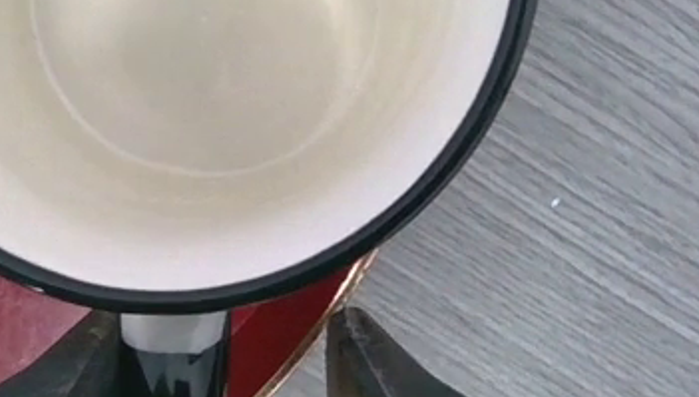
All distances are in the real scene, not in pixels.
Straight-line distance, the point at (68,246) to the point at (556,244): 0.137 m.
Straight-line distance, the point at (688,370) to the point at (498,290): 0.051 m.
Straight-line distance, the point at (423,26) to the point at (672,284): 0.130 m.
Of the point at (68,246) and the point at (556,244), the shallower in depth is the point at (68,246).
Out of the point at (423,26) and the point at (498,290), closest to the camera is the point at (423,26).
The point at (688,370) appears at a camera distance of 0.218 m.
